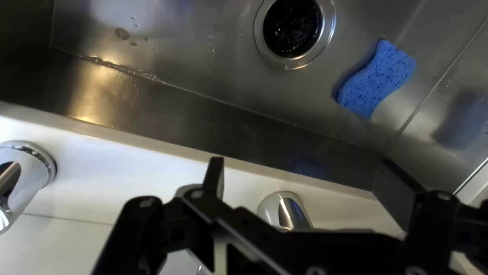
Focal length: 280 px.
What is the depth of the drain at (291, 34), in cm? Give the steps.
Physical size ≈ 11.6 cm
Edge pixels: (254, 34), (331, 34)
Size in pixels = 331 - 254 = 77 px
Depth = focal length · physical size / size in pixels = 280 · 11.6 / 77 = 42.2 cm
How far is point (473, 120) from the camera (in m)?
0.47
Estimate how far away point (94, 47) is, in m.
0.35
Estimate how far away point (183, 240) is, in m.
0.12
